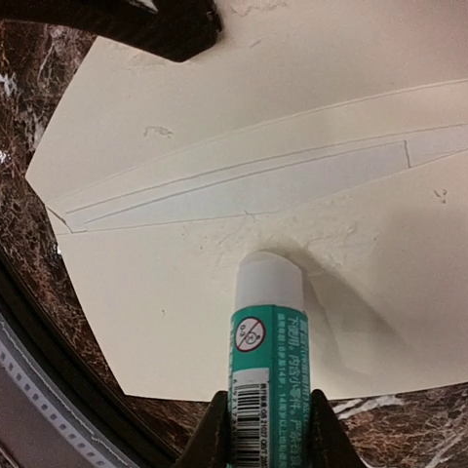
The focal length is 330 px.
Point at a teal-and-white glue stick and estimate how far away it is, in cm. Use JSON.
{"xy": [269, 355], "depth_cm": 8.2}
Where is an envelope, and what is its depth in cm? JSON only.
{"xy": [427, 204], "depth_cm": 9.5}
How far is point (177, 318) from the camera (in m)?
0.134
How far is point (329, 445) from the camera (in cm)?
6.4
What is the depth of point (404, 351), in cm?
11.2
